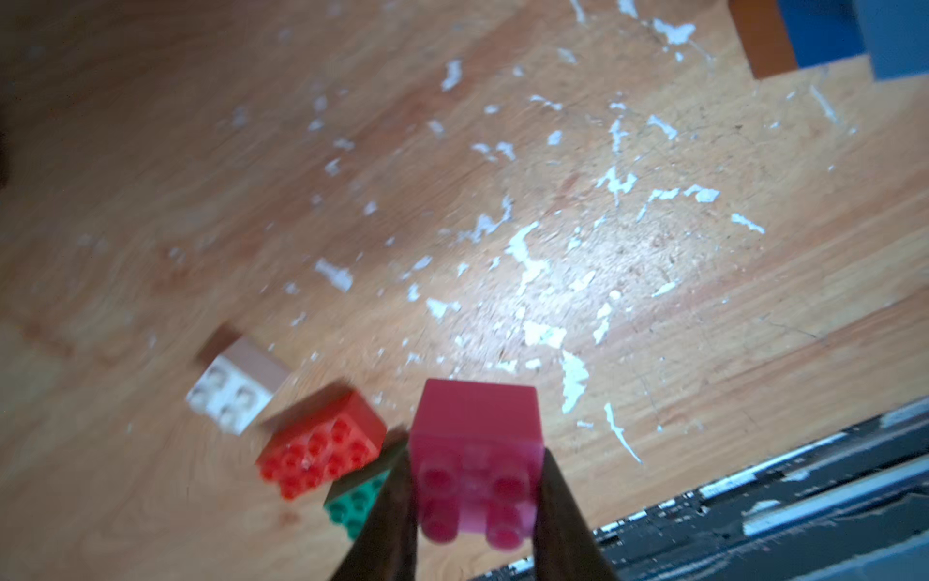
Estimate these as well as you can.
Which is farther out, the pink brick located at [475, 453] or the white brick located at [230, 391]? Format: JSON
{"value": "white brick"}
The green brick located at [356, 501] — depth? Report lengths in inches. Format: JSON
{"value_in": 7.4}
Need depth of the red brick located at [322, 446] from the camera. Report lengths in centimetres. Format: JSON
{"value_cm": 17.3}
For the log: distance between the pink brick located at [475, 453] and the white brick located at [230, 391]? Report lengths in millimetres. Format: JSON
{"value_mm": 146}
